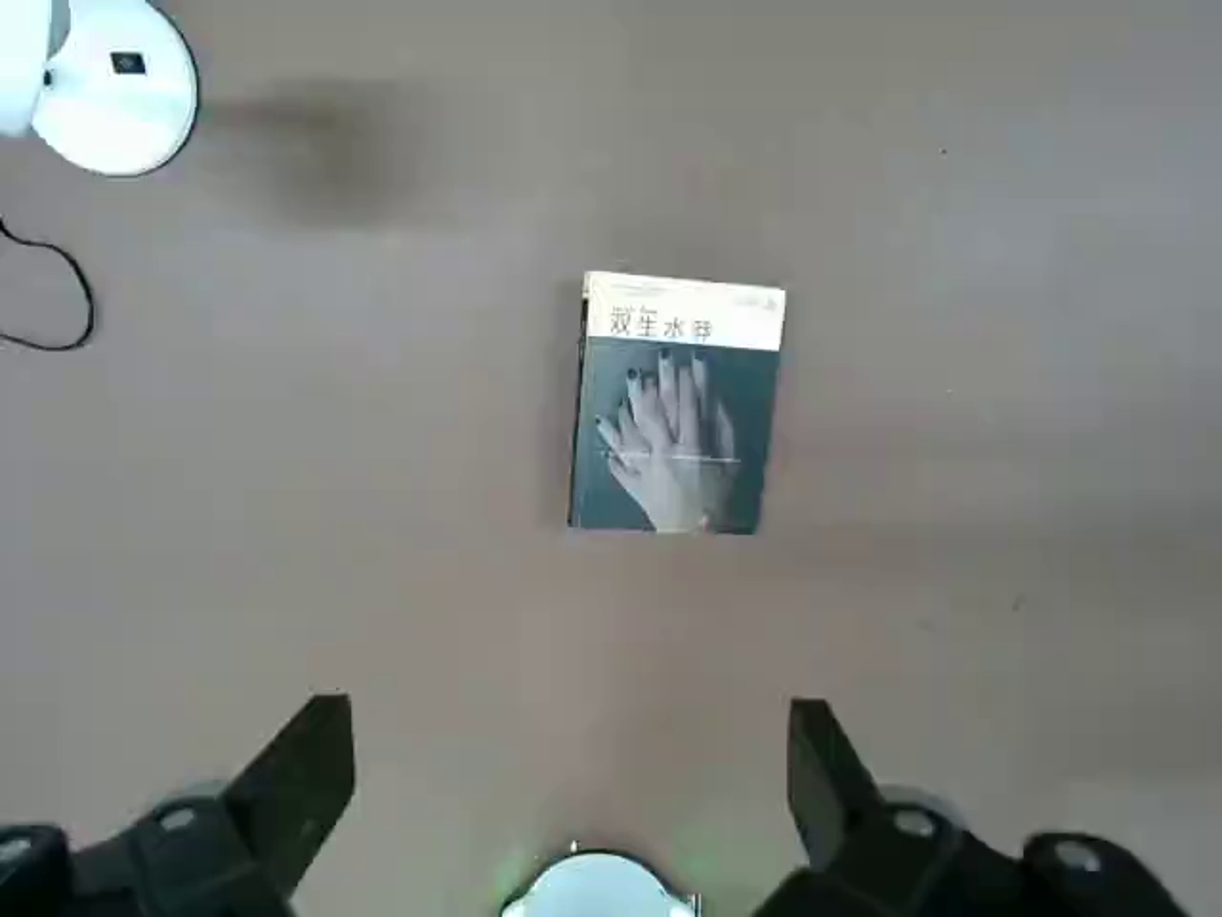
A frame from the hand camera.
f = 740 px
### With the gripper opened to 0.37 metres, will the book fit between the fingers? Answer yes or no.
yes

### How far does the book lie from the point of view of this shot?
0.607 metres

